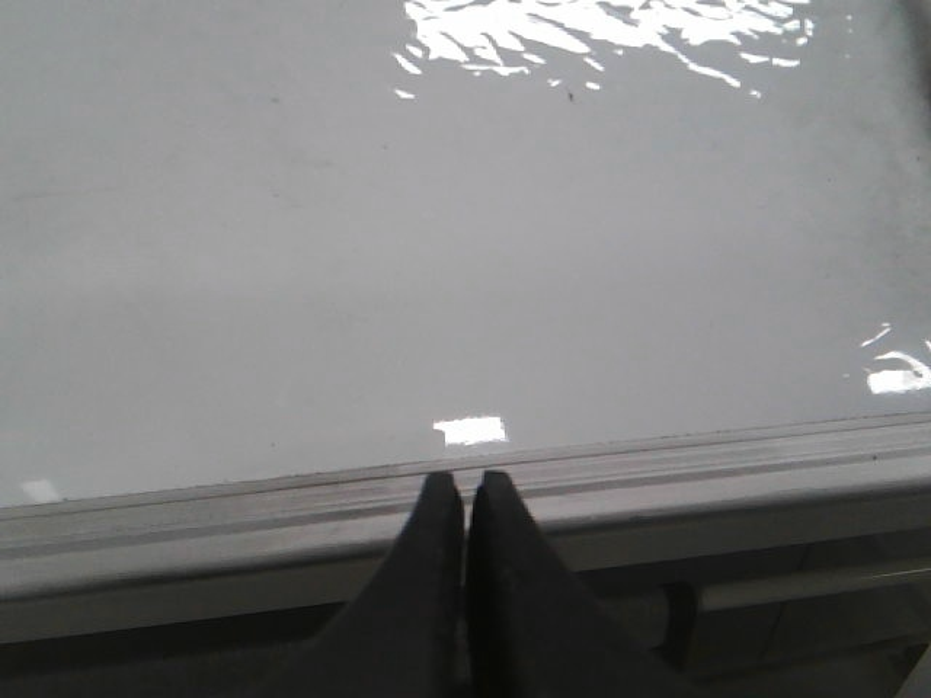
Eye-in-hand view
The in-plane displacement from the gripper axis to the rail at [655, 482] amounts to 0.05 meters right and 0.03 meters down.
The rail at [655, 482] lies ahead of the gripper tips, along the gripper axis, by 0.06 meters.
